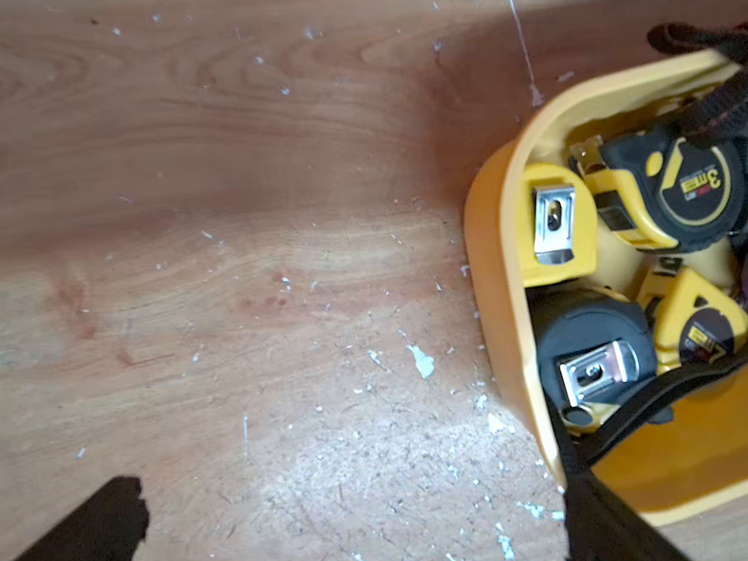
fingertip approach offset of the black tape measure at x=590, y=327 (metres) = 0.08
left or right from the jaws to the black tape measure at x=590, y=327 = right
